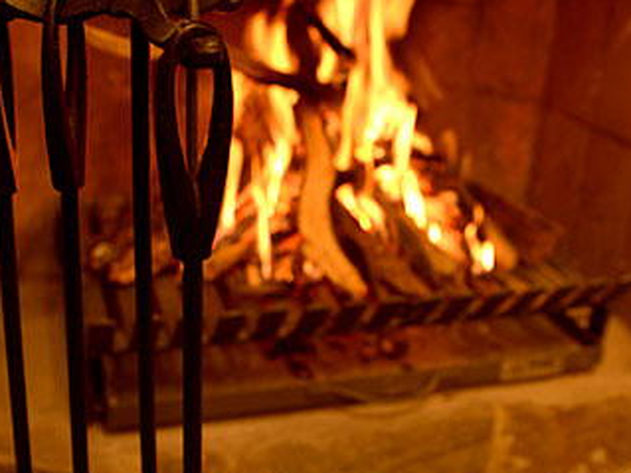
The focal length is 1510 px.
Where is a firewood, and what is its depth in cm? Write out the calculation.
Position in the image: (321, 206)
Endpoints: (301, 99), (337, 285)
Size in the image = sqrt((337 - 301)**2 + (285 - 99)**2) = 189 px
Physical size ~ 19.4 cm
Depth = focal length * physical size / size in the image = 1510 * 19.4 / 189 = 155.0 cm
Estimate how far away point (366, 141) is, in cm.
163.6
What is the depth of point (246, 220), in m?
1.56
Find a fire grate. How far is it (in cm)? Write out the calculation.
Position in the image: (343, 337)
Endpoints: (90, 353), (604, 321)
Size in the image = sqrt((604 - 90)**2 + (353 - 321)**2) = 515 px
Physical size ~ 51.1 cm
Depth = focal length * physical size / size in the image = 1510 * 51.1 / 515 = 149.8 cm
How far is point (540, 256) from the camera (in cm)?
160.9
